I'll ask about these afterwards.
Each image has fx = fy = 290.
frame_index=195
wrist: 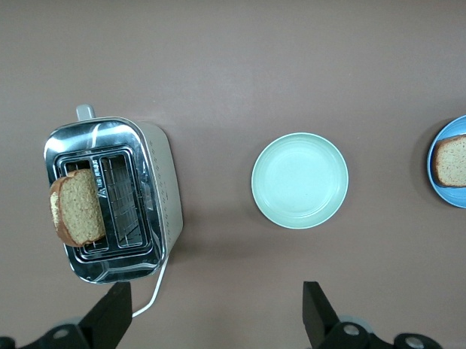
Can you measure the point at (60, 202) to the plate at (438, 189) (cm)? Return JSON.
{"result_cm": 69.5}
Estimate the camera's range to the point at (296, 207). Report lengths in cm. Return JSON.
{"result_cm": 61.6}
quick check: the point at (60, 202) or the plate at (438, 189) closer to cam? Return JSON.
{"result": "point at (60, 202)"}
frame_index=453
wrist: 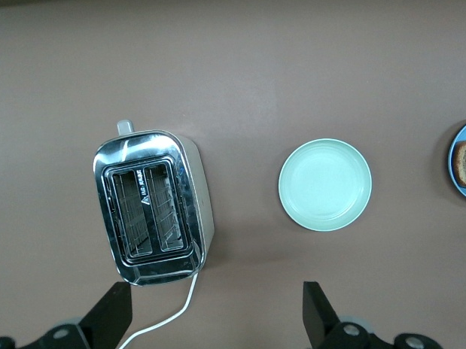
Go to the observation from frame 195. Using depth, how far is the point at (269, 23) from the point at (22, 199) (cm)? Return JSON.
{"result_cm": 62.6}
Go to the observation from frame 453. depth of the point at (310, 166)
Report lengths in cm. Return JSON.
{"result_cm": 63.1}
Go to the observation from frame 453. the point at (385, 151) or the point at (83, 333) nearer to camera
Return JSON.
{"result": "point at (83, 333)"}
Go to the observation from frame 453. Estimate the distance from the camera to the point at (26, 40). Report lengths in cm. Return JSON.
{"result_cm": 63.0}
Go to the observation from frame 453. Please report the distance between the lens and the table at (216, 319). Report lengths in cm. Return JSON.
{"result_cm": 66.9}
